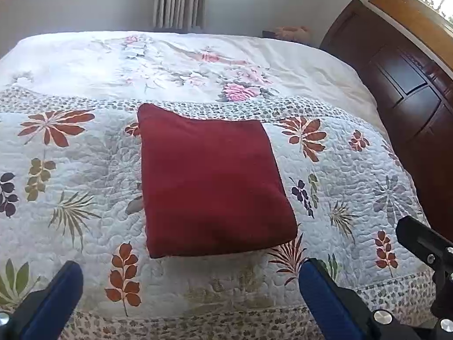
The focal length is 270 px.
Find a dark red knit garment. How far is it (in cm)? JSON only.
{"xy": [213, 195], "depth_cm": 39.7}
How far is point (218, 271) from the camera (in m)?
0.403
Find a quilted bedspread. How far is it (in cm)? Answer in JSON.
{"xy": [33, 185], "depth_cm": 44.2}
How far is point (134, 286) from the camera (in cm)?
39.4
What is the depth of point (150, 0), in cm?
167.6
